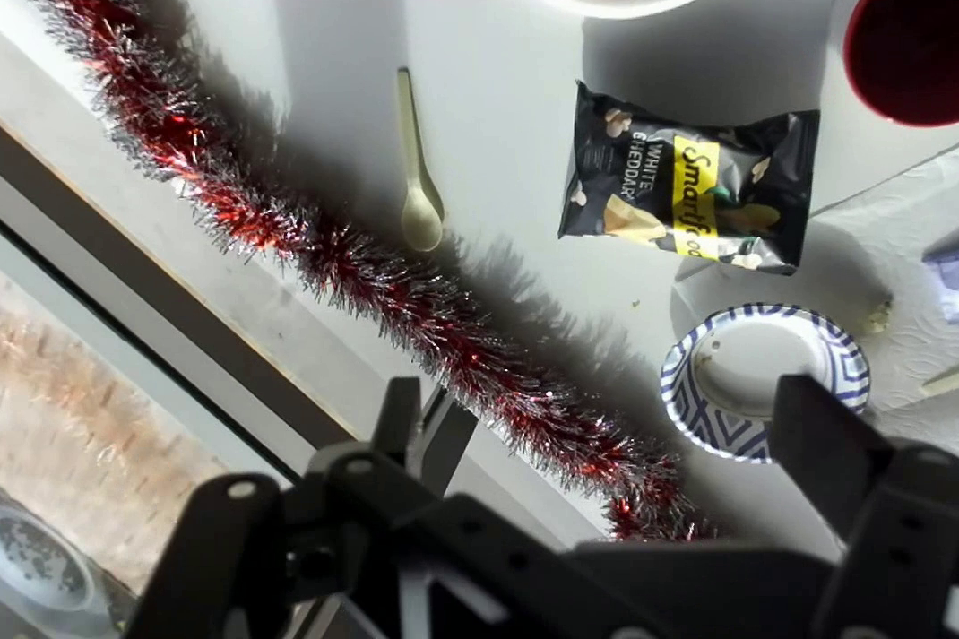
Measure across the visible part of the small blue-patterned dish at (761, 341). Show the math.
True span ≈ 14.0 cm
Edge pixels: (676, 425), (843, 330)
Span in pixels = sqrt((843 - 676)^2 + (425 - 330)^2) = 192 px
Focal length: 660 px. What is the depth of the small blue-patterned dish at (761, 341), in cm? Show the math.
Distance from the camera = focal length * true span / span in pixels = 660 * 14.0 / 192 = 48.1 cm
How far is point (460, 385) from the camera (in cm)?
58.2
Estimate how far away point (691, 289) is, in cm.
52.4
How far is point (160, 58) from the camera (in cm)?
54.7
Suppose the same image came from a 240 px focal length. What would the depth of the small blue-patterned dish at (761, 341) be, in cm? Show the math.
Distance from the camera = focal length * true span / span in pixels = 240 * 14.0 / 192 = 17.5 cm
